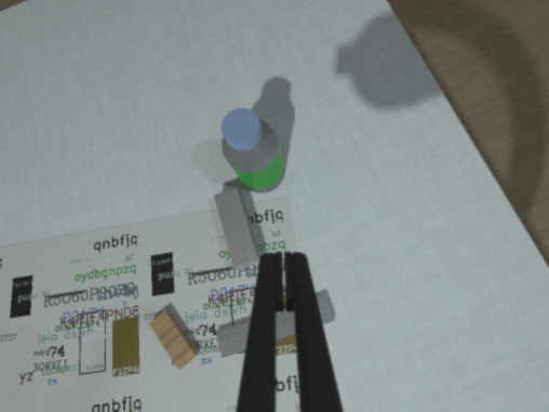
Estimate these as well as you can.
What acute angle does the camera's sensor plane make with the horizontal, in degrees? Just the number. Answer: 18
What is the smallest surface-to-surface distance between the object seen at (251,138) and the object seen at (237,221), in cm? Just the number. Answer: 0.8
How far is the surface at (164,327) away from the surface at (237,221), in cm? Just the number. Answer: 11.7
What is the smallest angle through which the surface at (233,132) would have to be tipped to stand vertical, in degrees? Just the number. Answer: 90
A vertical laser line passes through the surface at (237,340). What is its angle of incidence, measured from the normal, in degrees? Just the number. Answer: 0
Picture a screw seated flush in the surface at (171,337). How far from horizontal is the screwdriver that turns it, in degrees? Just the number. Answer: 90
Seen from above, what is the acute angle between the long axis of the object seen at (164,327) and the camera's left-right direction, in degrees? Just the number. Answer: 51
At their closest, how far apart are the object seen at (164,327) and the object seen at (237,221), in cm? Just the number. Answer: 7.4
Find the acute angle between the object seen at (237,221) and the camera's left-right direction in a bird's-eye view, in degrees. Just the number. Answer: 73
